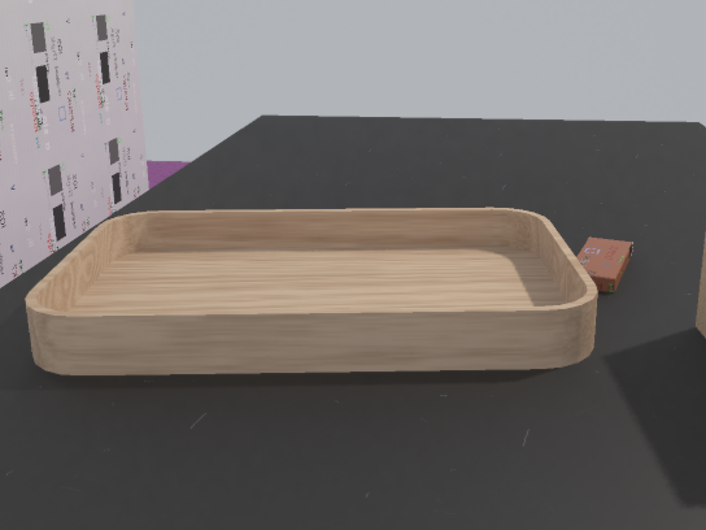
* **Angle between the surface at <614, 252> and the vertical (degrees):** 90°
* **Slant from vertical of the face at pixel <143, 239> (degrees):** 0°
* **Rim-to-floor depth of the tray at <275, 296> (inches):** 1.4 inches
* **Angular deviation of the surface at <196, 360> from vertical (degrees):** 0°
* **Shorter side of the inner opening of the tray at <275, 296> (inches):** 9.3 inches
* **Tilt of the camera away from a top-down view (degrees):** 70°
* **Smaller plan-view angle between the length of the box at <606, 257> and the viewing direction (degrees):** 26°
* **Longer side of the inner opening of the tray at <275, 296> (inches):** 15.1 inches
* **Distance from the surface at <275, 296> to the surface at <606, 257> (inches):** 11.5 inches
